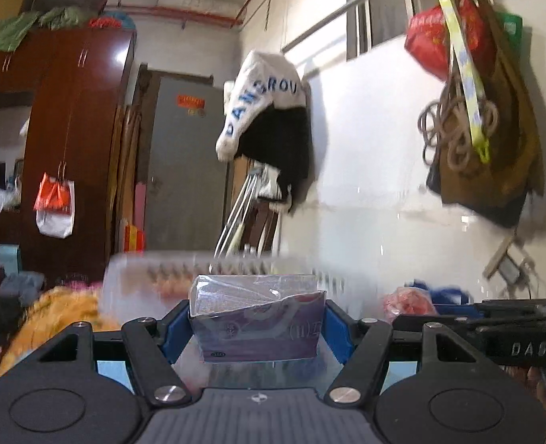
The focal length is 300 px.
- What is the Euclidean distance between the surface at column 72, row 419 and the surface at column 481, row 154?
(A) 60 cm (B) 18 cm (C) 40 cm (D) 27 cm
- A
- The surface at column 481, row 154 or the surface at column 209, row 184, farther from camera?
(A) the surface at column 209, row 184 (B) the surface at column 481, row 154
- A
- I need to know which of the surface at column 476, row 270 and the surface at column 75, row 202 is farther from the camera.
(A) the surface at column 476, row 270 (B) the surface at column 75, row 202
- B
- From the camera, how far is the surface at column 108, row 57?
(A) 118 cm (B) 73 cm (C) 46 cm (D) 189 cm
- D
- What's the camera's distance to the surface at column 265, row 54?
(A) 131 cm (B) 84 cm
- A
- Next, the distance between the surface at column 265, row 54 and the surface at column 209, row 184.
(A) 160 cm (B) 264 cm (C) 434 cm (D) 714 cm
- A
